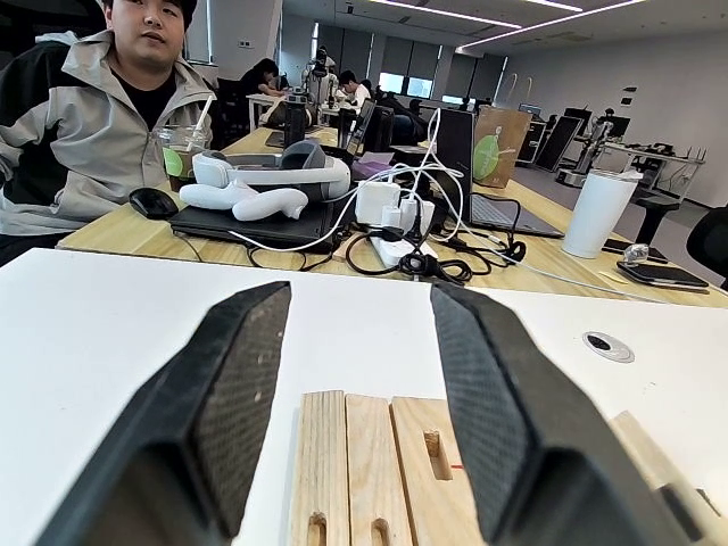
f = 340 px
**What's the distance to the point at (x=22, y=366) from the camera position? No need to be exact.**
29 centimeters

**Estimate how far from the lens the point at (x=257, y=327) is. No need to be exact.**
8 centimeters

**How far back from the point at (x=256, y=187) is the point at (x=91, y=167) along the optical axis? No need to be exact.**
17 centimeters

**How far away from the viewer does the point at (x=585, y=299) sit? No need to be exact.**
56 centimeters

